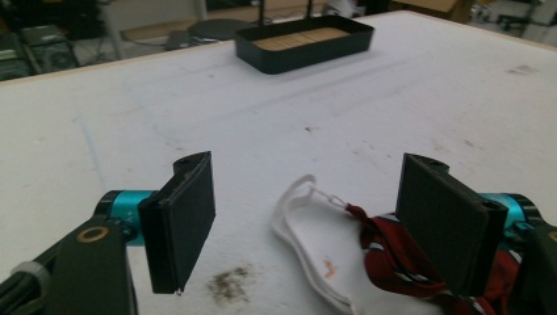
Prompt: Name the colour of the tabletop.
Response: The tabletop is white, with some dark smudges.

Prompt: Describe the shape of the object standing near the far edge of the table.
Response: It is a long, shallow shape with rounded corners and low sides.

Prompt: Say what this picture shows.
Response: Two black gripper fingers reach over a scuffed white table with a striped red fabric item and a white strap in front, a dark tray farther back, and a blurry room behind.

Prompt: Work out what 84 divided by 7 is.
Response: 12

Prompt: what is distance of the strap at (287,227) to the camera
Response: 7 in

